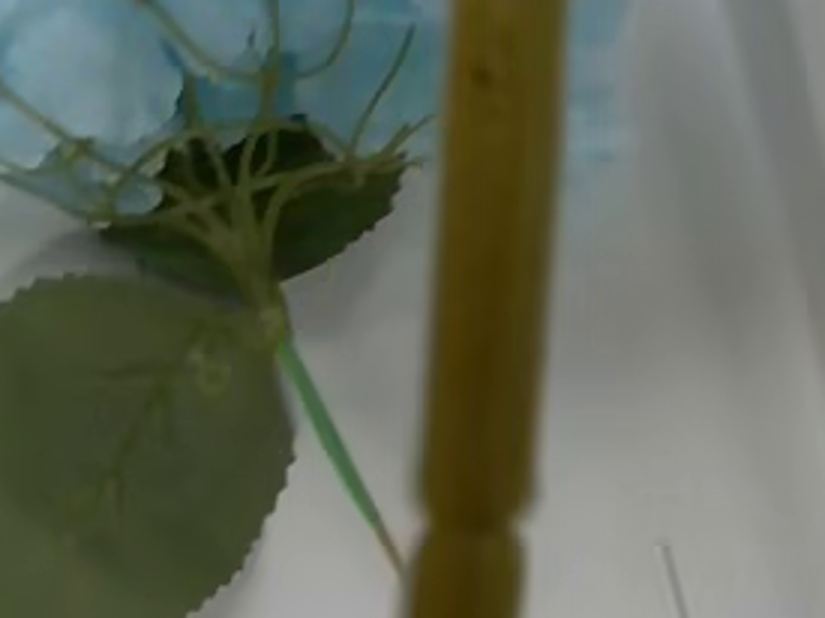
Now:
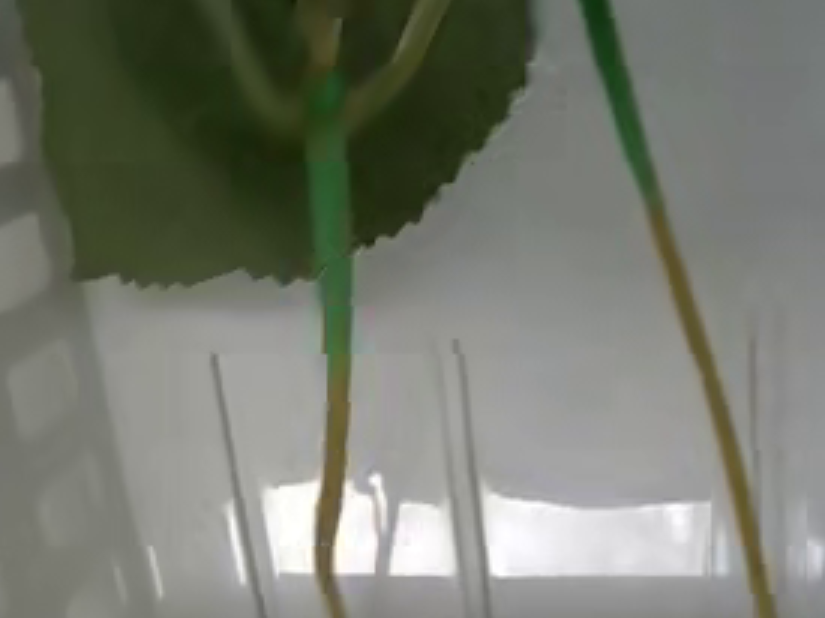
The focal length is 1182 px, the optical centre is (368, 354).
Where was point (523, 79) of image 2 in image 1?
[292, 456]
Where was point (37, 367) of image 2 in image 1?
out of view
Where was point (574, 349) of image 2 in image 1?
out of view
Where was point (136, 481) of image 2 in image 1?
out of view
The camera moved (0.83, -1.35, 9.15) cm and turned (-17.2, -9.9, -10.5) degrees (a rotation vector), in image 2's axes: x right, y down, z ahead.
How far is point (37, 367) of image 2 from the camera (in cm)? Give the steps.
In image 1: out of view, so can't triangulate
Estimated depth ≈ 22.7 cm
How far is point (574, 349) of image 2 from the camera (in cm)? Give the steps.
In image 1: out of view, so can't triangulate
Estimated depth ≈ 22.9 cm
